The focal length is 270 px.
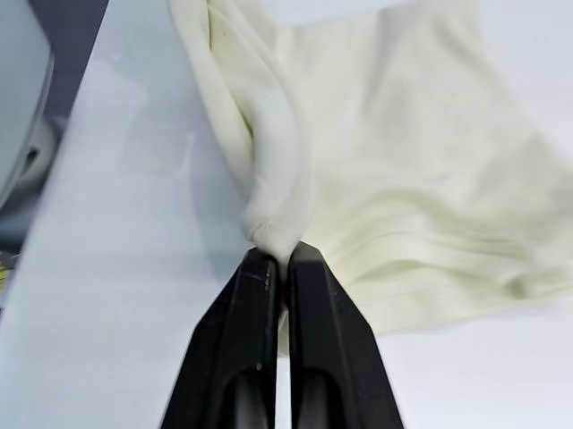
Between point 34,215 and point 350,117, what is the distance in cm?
24.6

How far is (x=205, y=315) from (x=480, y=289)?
0.162 m

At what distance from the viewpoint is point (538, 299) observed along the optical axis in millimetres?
154

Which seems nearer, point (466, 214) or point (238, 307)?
point (238, 307)

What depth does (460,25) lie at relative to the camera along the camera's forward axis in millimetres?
228

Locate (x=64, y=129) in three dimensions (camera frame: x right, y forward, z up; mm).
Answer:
(-183, 223, 83)

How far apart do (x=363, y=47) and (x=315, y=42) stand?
4.1 centimetres

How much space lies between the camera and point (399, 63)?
0.221 metres

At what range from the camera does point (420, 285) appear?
0.154 meters

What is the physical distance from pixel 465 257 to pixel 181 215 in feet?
0.613

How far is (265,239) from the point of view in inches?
3.00

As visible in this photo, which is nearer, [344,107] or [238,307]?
[238,307]

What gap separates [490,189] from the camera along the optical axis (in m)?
0.173

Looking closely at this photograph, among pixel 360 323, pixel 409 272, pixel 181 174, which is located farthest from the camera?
pixel 181 174

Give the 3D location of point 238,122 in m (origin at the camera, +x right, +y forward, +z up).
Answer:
(-0.018, 0.105, 0.041)

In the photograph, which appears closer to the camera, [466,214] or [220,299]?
[220,299]

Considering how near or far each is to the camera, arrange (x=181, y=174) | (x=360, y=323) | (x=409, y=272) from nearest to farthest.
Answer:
(x=360, y=323), (x=409, y=272), (x=181, y=174)

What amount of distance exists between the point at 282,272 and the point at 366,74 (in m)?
0.212

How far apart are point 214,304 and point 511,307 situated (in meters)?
0.176

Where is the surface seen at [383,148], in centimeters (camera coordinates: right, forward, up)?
(6.6, 18.4, 5.5)

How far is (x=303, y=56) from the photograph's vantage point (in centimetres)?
21.7

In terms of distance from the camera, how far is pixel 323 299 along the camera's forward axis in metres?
0.064

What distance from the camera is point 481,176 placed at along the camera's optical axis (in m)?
0.177
